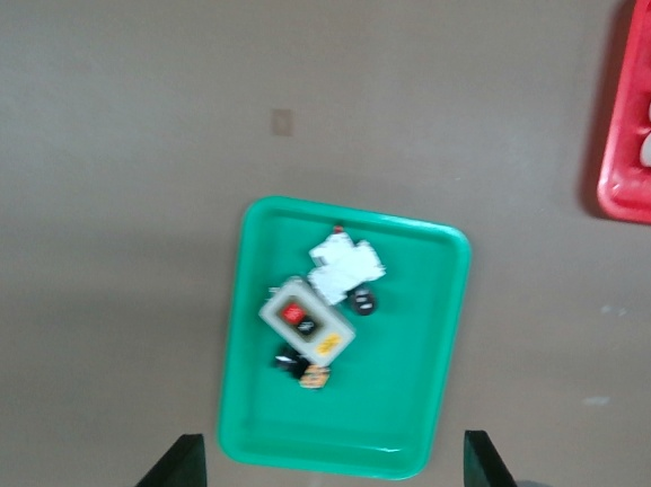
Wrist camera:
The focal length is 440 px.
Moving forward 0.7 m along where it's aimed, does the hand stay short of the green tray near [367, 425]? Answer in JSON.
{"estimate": false}
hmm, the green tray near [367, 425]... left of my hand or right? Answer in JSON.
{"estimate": "right"}
